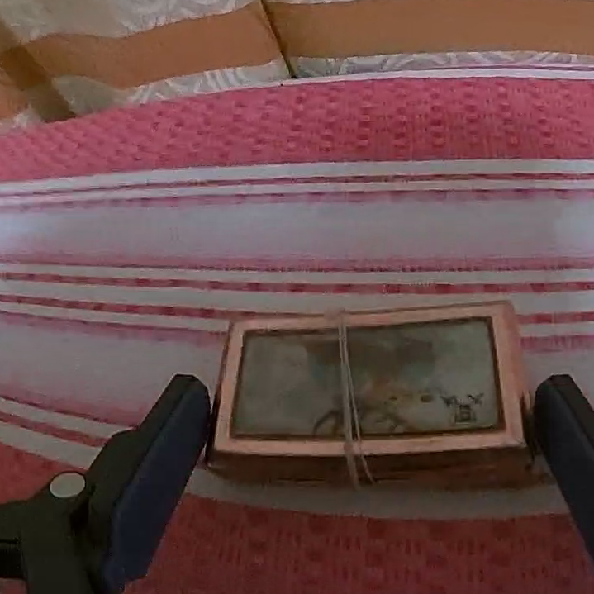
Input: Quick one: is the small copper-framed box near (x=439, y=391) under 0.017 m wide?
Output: nope
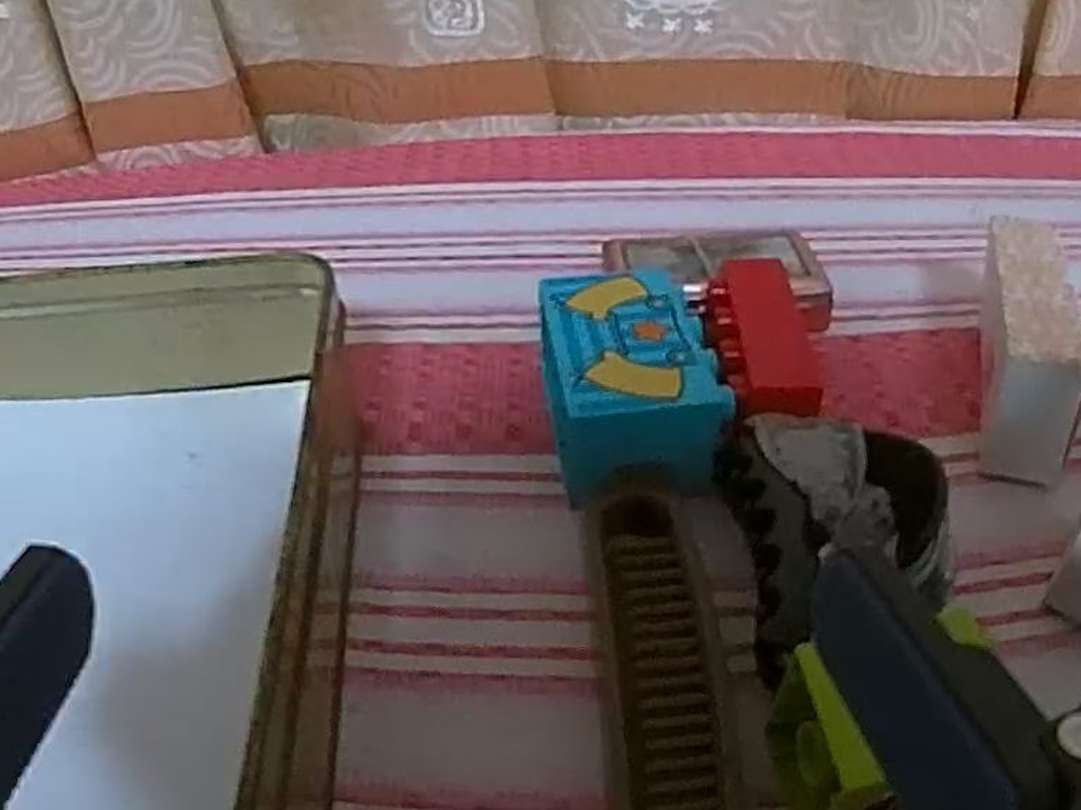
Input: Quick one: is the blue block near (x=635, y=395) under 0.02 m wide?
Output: nope
